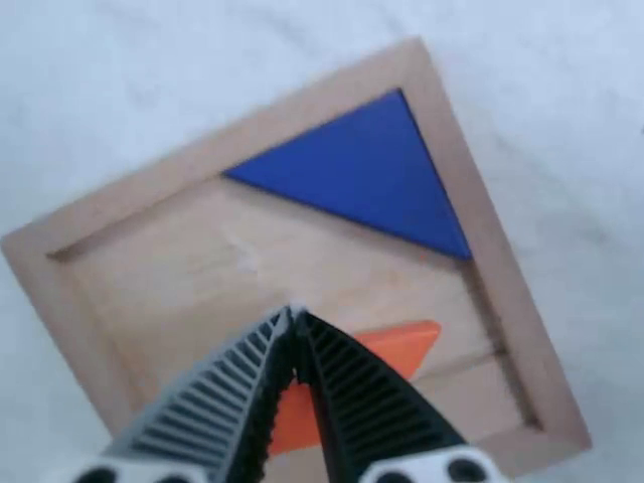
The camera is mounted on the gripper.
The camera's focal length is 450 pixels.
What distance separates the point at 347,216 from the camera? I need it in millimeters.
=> 120
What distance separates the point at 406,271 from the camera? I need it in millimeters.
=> 124
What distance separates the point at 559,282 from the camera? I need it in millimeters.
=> 123
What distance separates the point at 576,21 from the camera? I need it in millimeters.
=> 114
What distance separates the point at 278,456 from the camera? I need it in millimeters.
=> 134
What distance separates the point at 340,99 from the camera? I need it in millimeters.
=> 119
